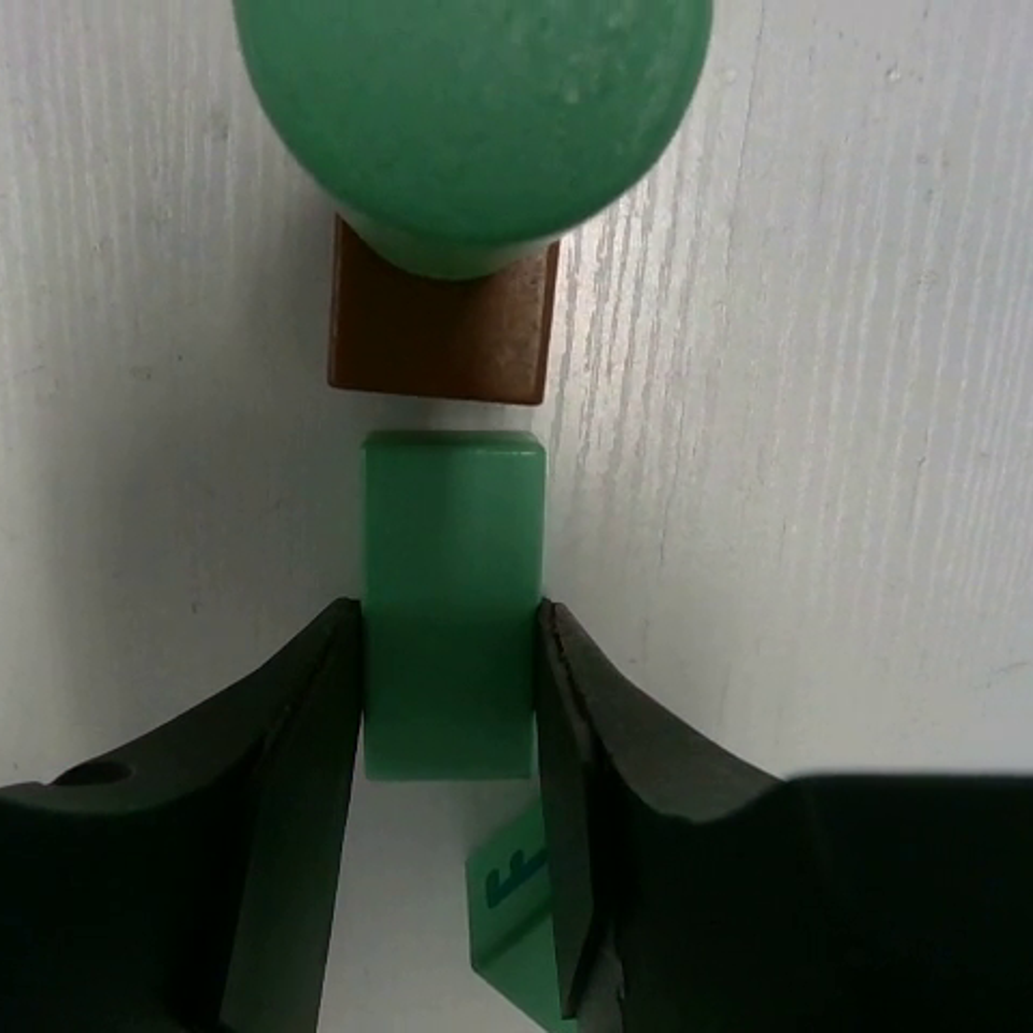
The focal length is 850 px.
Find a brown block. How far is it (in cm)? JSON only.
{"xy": [444, 341], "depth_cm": 11.2}
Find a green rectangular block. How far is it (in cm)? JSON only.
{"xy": [450, 539], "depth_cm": 13.4}
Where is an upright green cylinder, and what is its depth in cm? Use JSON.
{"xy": [472, 108], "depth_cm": 5.0}
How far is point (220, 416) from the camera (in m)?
0.141
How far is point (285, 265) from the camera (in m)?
0.136
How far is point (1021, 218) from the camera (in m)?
0.142
